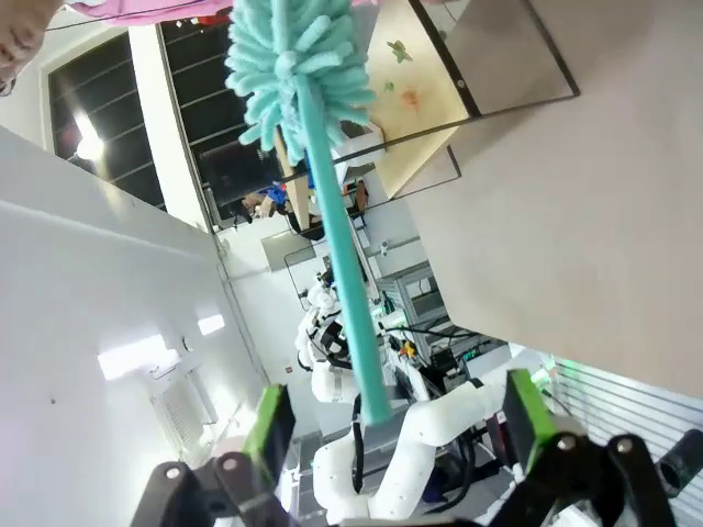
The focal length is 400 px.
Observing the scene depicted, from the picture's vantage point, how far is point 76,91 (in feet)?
14.48

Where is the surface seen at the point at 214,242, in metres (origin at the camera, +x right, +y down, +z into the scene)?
(-1.766, -0.432, 5.315)

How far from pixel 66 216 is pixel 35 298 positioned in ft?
2.81

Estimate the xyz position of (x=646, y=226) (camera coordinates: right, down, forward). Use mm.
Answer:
(323, -50, 337)

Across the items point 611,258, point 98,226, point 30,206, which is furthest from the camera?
point 98,226

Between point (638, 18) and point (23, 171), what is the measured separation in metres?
3.11

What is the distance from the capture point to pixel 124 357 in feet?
8.35

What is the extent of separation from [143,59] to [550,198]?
593.2 cm

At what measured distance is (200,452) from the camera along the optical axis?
113.36 inches

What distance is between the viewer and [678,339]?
326 millimetres

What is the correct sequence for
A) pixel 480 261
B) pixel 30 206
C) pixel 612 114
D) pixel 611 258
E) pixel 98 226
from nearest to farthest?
pixel 612 114
pixel 611 258
pixel 480 261
pixel 30 206
pixel 98 226

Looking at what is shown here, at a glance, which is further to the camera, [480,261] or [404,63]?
[480,261]

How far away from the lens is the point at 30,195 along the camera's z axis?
6.871 ft

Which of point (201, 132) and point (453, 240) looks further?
point (201, 132)

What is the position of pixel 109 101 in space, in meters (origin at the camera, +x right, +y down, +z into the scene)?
(-3.266, -2.405, 4.573)

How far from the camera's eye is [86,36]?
13.332 ft

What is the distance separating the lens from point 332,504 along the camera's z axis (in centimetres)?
101.1

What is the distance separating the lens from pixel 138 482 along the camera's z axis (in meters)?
2.01

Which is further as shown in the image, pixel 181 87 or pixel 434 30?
pixel 181 87

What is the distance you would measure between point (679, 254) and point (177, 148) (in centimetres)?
542.6

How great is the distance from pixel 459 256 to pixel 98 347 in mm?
2406

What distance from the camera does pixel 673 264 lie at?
0.31 meters

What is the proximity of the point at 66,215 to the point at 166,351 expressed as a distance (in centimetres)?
140.2
